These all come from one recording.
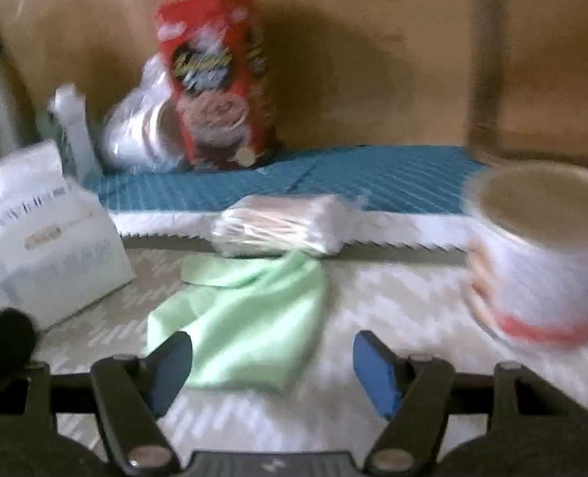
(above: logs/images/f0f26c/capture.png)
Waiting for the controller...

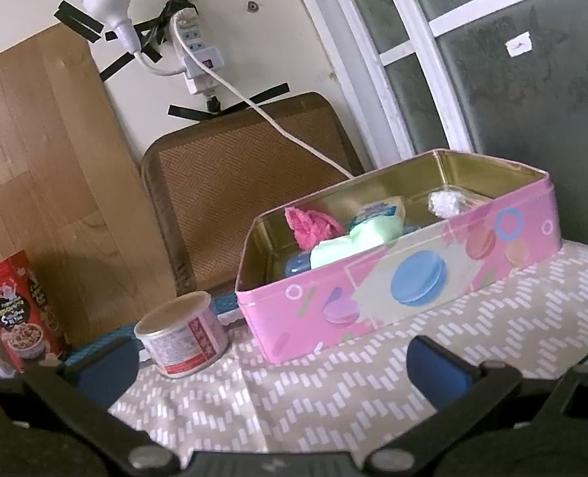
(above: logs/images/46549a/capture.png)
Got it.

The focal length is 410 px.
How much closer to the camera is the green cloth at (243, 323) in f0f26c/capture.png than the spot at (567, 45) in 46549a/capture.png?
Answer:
0.125 metres.
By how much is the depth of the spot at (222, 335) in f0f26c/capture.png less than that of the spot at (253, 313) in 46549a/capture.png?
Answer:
0.150 metres.
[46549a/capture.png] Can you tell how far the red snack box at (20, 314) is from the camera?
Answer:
About 0.492 metres.
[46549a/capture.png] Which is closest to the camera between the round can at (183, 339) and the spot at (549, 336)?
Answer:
The spot at (549, 336).
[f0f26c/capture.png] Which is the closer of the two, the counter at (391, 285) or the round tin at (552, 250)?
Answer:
The round tin.
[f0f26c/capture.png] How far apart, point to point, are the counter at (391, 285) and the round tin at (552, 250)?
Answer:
About 0.078 metres.
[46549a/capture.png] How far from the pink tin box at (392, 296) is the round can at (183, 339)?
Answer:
About 0.182 metres.
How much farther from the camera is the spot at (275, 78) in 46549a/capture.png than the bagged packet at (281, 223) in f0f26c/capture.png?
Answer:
0.471 metres.
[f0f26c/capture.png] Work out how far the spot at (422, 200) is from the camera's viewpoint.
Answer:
About 0.246 metres.
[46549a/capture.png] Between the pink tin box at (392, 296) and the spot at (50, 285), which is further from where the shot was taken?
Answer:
The spot at (50, 285).
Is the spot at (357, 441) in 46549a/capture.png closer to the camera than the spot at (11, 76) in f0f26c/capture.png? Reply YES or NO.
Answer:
YES.
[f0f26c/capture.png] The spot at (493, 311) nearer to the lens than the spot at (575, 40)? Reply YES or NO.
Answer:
YES.
